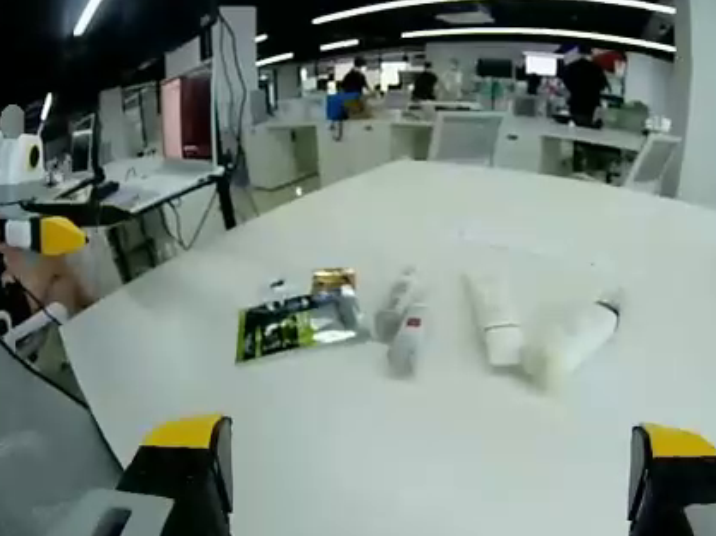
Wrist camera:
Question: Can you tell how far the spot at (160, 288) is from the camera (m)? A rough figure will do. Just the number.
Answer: 0.57

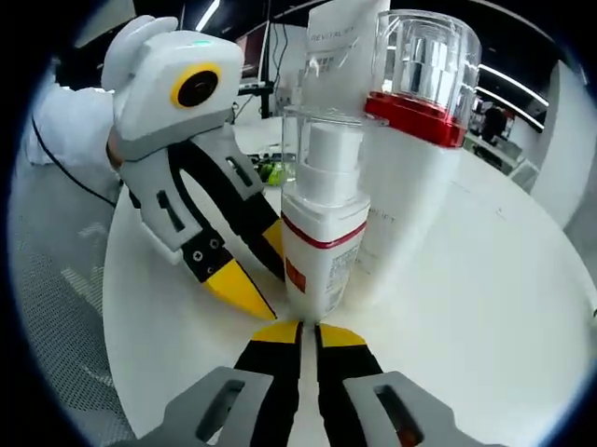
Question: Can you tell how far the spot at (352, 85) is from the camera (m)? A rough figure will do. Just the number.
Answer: 0.07

